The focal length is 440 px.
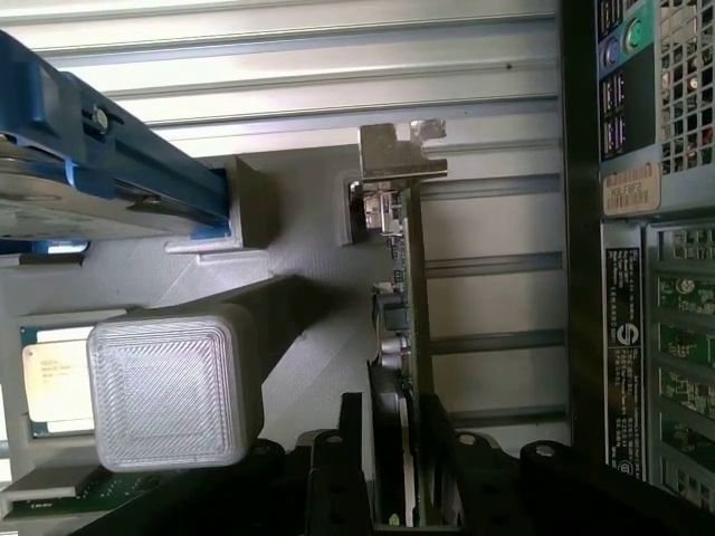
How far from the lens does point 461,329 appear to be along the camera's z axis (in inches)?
8.84

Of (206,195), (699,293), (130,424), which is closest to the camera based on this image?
(130,424)

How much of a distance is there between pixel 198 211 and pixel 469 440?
0.377 feet

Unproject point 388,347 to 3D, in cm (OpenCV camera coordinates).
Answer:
(1.1, 2.5, 14.9)

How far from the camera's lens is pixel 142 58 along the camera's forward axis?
221 mm

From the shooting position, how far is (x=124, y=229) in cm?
17.5

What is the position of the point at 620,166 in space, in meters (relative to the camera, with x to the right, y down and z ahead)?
(0.112, -0.045, 0.185)

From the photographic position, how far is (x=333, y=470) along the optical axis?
0.091 m

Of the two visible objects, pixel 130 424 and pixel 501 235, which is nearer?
pixel 130 424

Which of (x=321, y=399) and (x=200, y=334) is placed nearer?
(x=200, y=334)

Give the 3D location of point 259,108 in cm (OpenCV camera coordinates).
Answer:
(-4.9, -8.3, 22.1)

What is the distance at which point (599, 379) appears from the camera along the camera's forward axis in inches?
8.09

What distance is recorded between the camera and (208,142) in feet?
0.730

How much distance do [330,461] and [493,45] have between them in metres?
0.210

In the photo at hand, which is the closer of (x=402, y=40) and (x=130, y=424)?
(x=130, y=424)

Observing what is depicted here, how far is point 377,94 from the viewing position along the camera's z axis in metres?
0.220

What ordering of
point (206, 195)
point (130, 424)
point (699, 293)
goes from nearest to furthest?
point (130, 424)
point (206, 195)
point (699, 293)

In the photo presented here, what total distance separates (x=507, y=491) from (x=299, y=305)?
14.6cm

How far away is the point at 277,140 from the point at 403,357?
0.134m

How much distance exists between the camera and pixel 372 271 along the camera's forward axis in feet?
0.714

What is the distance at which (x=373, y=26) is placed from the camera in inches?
8.57

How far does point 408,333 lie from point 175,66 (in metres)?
0.182

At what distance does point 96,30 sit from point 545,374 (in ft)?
0.945
